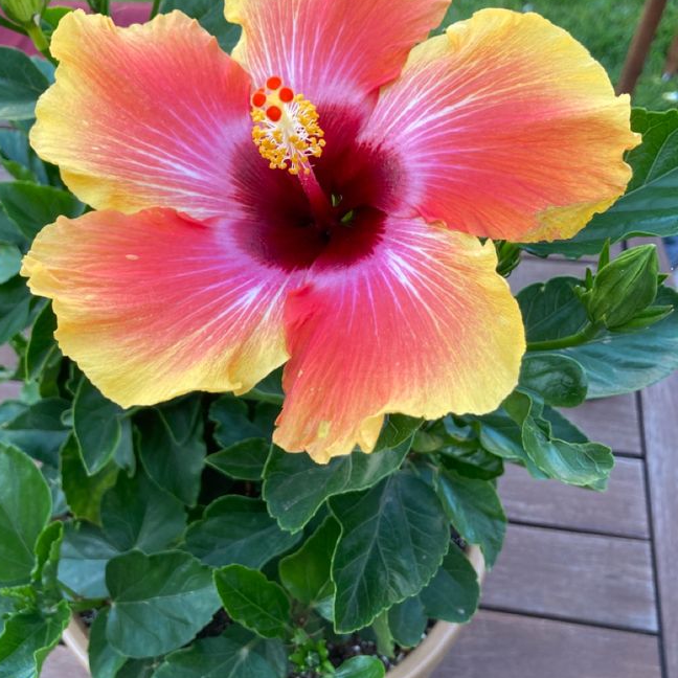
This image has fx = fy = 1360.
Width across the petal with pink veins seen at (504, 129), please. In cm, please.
7.2 cm

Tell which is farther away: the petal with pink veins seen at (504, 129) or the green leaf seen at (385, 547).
the green leaf

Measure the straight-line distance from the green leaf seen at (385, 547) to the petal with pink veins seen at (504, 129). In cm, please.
16.0 cm

